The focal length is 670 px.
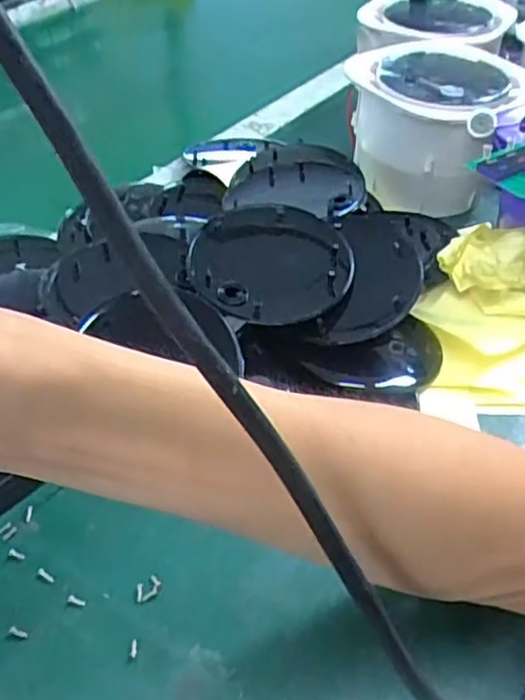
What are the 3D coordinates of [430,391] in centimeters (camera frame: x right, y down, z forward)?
(10.5, 2.6, 41.9)

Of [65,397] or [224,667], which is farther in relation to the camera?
[224,667]

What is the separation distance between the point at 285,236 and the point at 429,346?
118 millimetres

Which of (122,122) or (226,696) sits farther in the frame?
(122,122)

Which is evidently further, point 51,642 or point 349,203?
point 349,203

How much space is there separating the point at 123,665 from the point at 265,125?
53.8 centimetres

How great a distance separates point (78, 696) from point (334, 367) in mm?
222

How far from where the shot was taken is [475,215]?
581 millimetres

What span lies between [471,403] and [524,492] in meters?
0.163

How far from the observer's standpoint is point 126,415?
188 millimetres

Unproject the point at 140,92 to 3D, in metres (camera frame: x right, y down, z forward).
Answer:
(-0.203, -0.429, 1.127)

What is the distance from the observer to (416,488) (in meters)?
0.242

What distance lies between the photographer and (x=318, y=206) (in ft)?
1.548

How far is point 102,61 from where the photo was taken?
1.006 meters

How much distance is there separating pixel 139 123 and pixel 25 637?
1070 mm

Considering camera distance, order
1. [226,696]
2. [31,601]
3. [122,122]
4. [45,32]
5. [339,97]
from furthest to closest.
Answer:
[122,122]
[45,32]
[339,97]
[31,601]
[226,696]

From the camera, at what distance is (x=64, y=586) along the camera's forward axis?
32.4 centimetres

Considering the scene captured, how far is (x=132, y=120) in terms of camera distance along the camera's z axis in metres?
1.212

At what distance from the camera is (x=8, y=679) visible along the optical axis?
0.966 ft

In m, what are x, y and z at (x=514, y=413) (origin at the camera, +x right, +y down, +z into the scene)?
(0.155, 0.039, 0.411)

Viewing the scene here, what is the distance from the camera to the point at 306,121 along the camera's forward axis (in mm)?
677

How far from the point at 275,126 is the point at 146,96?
1.774ft

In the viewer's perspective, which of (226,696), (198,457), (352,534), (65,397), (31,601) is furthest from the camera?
(31,601)
